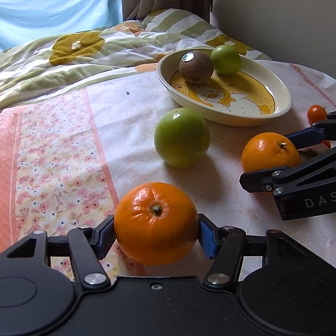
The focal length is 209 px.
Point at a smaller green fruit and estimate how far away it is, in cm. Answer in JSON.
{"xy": [226, 59], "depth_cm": 27.5}
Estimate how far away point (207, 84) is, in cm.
28.7
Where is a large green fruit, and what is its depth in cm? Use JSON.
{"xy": [182, 136], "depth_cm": 17.6}
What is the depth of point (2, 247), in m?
0.150
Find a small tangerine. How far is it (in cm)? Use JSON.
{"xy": [317, 113], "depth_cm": 23.5}
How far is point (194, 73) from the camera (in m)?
0.260
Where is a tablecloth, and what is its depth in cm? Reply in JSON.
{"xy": [132, 123], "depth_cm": 24.3}
